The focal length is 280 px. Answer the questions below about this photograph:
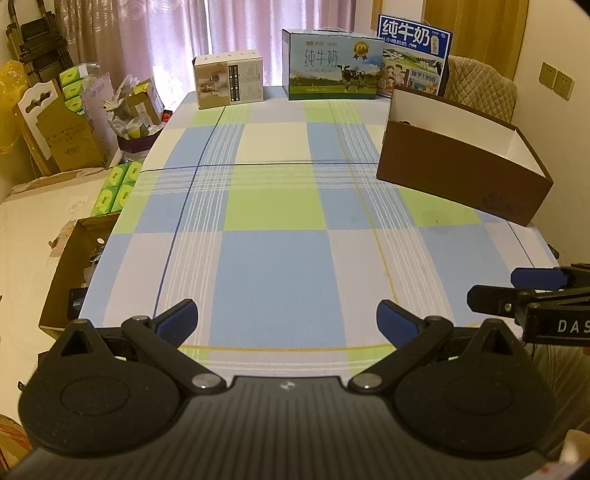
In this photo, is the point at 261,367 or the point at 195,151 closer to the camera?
the point at 261,367

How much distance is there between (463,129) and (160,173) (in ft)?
2.279

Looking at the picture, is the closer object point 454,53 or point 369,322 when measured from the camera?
point 369,322

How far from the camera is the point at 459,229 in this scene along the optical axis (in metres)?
0.396

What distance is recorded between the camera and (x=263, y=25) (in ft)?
4.165

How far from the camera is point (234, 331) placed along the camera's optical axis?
0.288 m

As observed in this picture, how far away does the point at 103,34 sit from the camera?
1066mm

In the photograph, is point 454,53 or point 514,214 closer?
point 514,214

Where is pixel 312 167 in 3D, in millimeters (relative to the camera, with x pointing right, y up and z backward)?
(44, 126, -498)

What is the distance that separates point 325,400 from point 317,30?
2.730 feet

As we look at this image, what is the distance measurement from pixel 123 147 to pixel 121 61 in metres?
0.751

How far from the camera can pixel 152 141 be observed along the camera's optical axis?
1.076 m

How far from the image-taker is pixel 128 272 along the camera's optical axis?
0.334m

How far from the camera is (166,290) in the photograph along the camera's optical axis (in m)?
0.320

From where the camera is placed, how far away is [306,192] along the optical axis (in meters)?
0.450

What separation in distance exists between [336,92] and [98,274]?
2.421 feet

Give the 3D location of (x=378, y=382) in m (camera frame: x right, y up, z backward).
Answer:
(0.022, -0.036, -0.058)

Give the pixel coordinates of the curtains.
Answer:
[236, 26]
